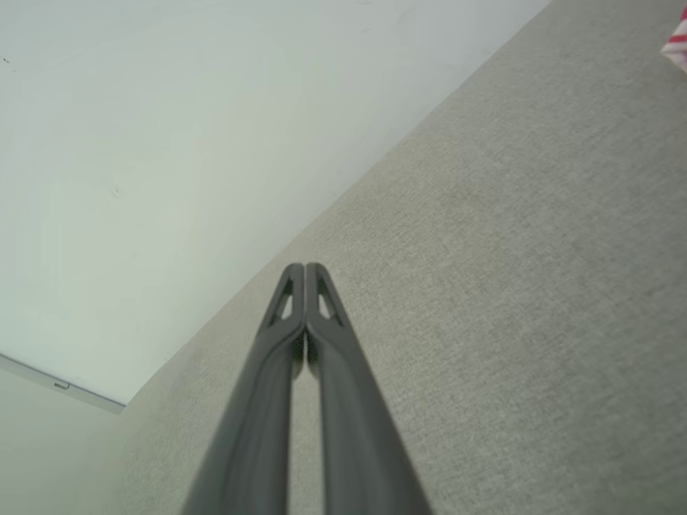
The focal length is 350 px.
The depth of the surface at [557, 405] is 16 cm.
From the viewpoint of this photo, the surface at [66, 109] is 54 cm away.
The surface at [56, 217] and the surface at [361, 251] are 67 cm apart.
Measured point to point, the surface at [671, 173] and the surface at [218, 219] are 64 cm apart.
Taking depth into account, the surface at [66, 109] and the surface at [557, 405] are 75 cm apart.
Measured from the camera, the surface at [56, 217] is 64 cm away.
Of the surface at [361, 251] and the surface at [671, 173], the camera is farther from the surface at [361, 251].
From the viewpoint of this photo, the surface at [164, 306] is 77 cm away.
